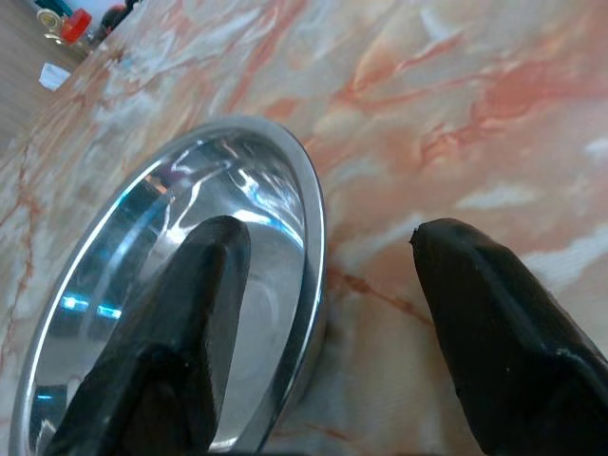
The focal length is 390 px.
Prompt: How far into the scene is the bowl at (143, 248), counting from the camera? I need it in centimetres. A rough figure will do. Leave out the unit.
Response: 18

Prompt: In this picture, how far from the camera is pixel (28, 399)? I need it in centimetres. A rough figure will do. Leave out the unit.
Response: 14

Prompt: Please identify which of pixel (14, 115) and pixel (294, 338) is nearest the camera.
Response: pixel (294, 338)

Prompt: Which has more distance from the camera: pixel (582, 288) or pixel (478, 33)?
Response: pixel (478, 33)

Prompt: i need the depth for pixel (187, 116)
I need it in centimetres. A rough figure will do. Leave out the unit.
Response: 29

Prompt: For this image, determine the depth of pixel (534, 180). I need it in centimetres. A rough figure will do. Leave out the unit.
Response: 12

